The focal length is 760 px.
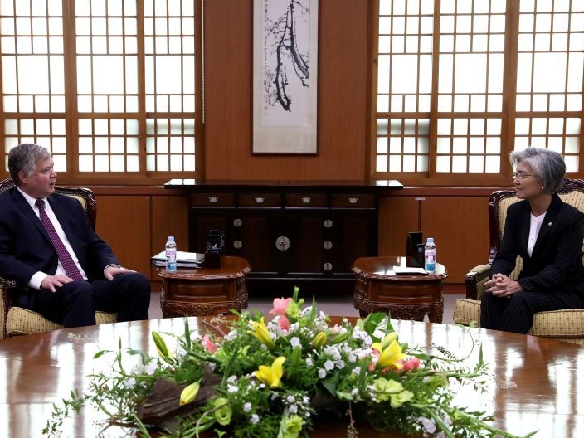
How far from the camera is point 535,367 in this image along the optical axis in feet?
8.06

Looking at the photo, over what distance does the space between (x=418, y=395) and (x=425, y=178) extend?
5.36 meters

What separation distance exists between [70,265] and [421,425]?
8.87 feet

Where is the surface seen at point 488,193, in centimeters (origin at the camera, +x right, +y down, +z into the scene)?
(173, -22, 665)

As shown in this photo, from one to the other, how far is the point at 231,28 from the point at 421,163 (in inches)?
83.8

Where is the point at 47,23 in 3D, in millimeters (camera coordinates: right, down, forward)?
(-2218, -1773, 6857)

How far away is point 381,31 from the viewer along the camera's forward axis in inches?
270

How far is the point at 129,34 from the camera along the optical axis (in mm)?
6881

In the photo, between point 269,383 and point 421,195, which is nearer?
point 269,383

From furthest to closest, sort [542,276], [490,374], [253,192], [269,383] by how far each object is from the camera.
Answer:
1. [253,192]
2. [542,276]
3. [490,374]
4. [269,383]

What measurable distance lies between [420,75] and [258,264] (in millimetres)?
2306

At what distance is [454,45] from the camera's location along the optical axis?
270 inches

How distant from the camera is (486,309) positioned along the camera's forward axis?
395cm

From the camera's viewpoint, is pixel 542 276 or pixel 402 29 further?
pixel 402 29

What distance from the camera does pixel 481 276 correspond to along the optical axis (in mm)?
4200

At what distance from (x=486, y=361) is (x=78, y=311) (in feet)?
6.70

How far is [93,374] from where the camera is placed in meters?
2.13

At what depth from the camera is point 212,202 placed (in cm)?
628

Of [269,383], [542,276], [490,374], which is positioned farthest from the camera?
[542,276]

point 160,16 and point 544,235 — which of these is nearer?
point 544,235

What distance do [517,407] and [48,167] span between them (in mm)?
2817

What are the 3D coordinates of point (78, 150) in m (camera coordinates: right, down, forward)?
(-1.98, -0.63, 6.99)

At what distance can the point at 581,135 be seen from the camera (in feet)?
22.7
